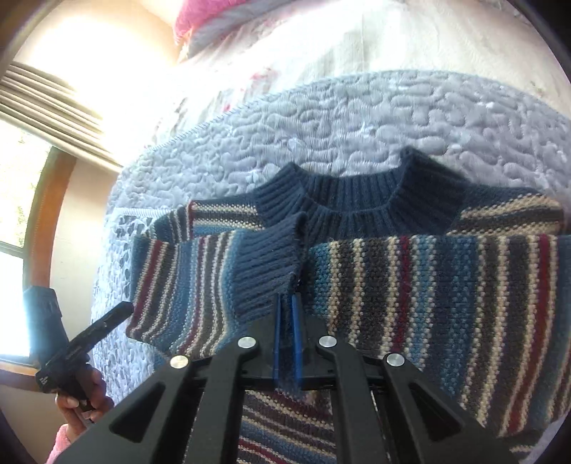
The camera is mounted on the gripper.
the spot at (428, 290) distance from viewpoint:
5 in
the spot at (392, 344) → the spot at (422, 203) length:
4 in
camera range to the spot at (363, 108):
7 in
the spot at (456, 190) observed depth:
5 in
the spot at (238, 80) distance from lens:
11 in
